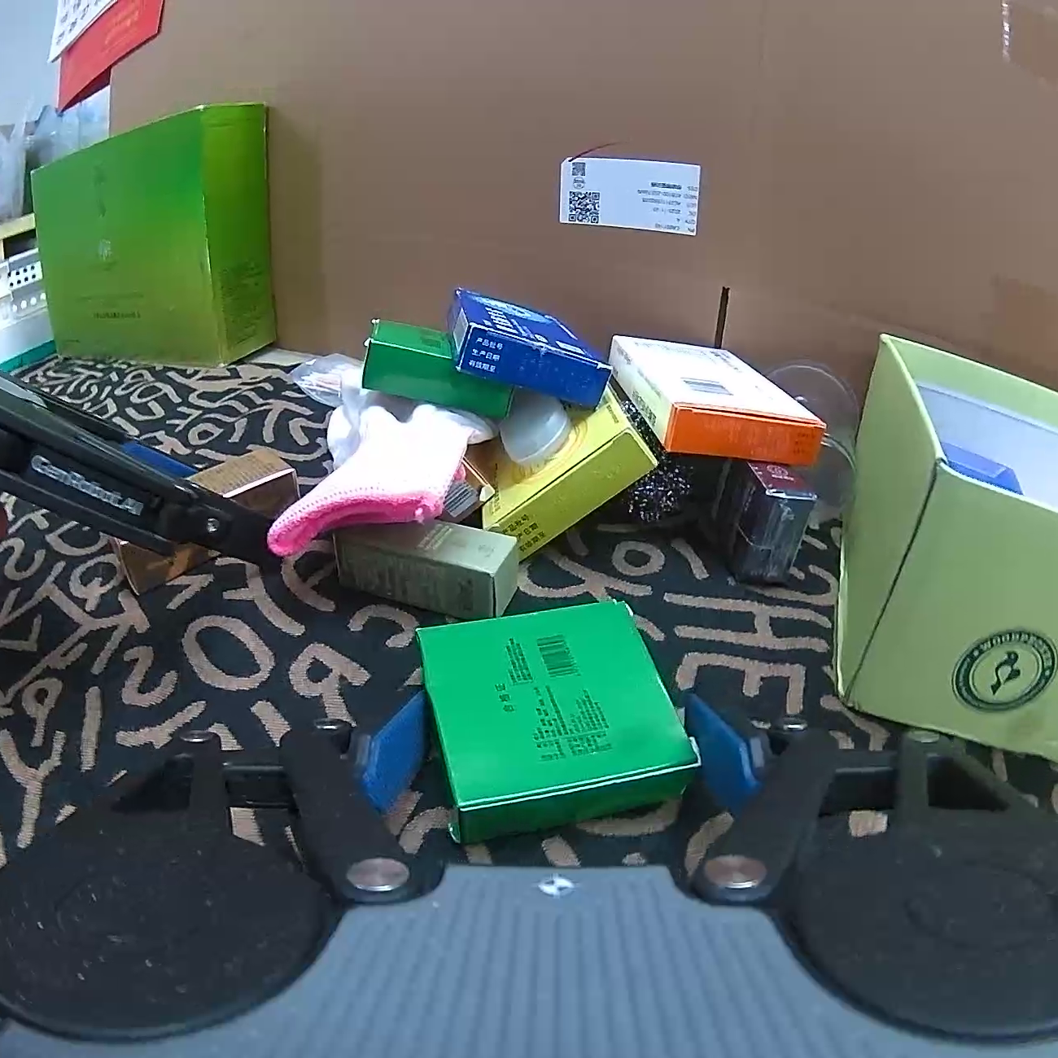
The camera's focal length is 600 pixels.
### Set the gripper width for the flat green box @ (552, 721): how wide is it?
~5.3 centimeters.

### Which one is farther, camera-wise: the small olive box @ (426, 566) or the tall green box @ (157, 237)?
The tall green box.

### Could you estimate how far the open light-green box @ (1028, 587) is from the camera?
~12.8 centimeters.

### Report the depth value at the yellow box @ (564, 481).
~21.3 centimeters.

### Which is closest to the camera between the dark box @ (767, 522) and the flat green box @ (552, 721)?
The flat green box.

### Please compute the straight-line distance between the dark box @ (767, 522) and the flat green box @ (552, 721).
~12.4 centimeters.

